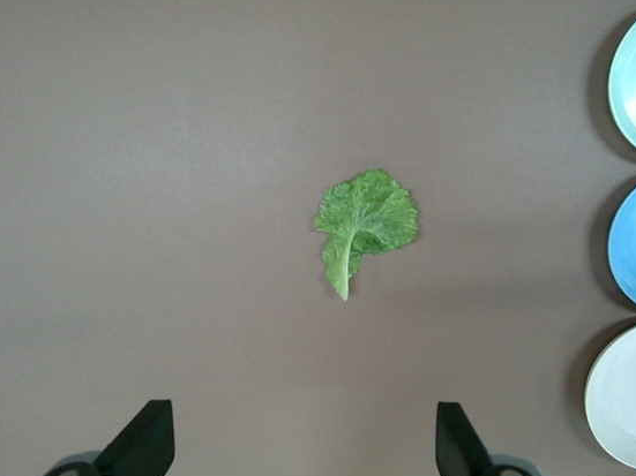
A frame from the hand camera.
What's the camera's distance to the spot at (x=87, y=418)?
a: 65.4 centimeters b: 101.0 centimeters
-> a
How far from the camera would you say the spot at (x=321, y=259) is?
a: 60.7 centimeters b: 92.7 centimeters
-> a
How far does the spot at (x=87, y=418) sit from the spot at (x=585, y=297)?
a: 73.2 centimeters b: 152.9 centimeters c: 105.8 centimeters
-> a
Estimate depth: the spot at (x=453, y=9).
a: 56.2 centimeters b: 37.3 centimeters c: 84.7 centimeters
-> a
